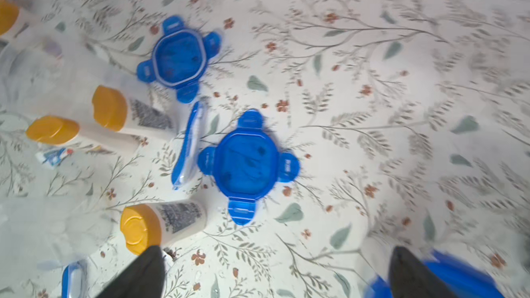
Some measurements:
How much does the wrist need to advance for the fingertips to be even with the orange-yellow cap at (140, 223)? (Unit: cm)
About 9.9 centimeters.
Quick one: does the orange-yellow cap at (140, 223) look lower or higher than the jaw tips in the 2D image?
Higher.
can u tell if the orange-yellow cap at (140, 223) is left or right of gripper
Left.
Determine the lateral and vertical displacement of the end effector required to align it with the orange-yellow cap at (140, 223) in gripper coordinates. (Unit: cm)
11.7 centimeters to the left; 9.2 centimeters down.
